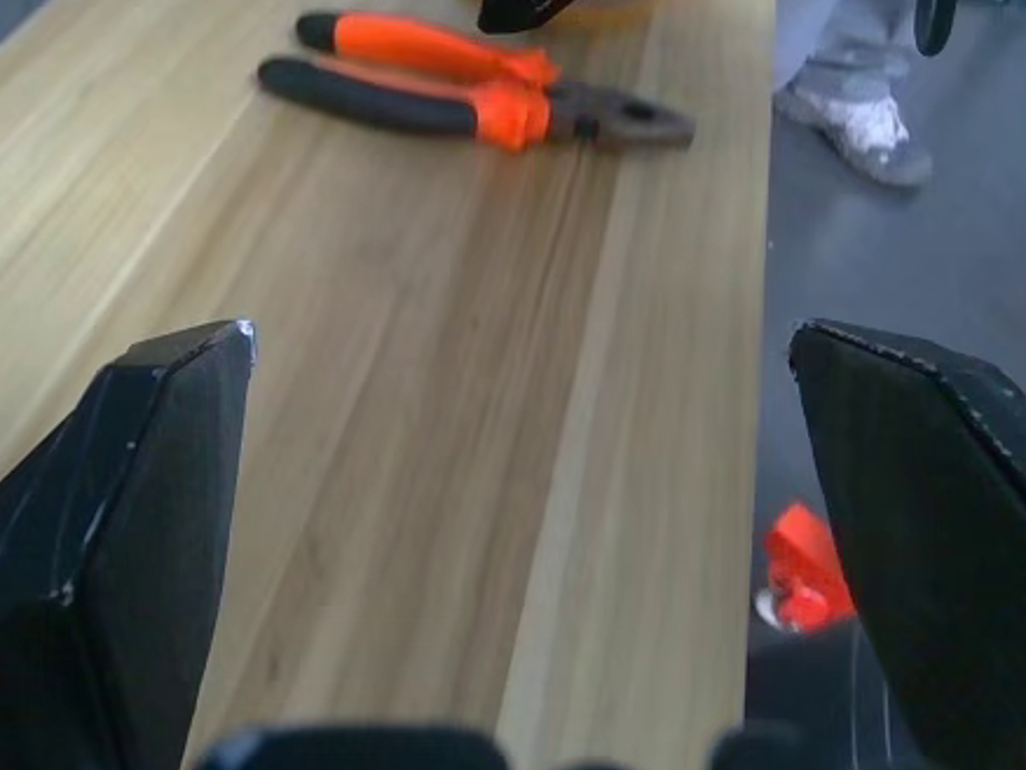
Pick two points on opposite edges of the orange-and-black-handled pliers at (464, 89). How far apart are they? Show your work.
True size ≈ 14.7 cm
Edges: (327, 55), (687, 144)
Size in the image = √((687 - 327)² + (144 - 55)²) = 371 px
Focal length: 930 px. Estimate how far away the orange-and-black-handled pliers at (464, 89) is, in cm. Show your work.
Depth = focal length · true size / size in the image = 930 · 14.7 / 371 = 36.8 cm
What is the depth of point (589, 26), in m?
0.410
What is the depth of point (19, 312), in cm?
27.8
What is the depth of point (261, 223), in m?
0.313
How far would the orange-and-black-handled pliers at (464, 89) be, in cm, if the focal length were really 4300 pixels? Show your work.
Depth = focal length · true size / size in the image = 4300 · 14.7 / 371 = 170.4 cm
